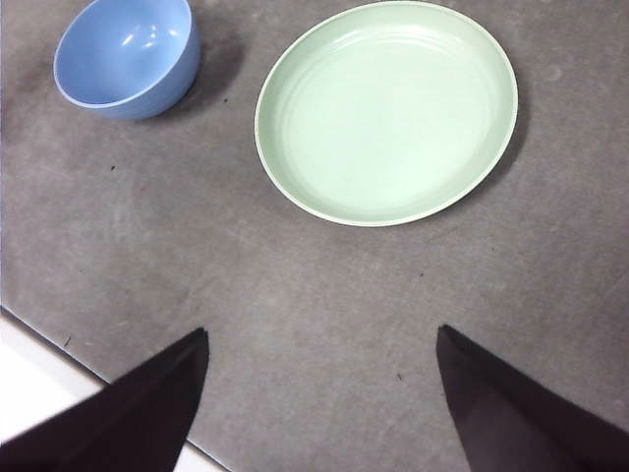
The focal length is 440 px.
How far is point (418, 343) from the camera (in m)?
0.30
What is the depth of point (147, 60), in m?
0.45
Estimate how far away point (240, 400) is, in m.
0.31
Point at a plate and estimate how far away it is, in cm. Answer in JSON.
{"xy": [385, 110], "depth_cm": 36.5}
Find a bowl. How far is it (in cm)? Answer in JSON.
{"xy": [129, 55], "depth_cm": 44.9}
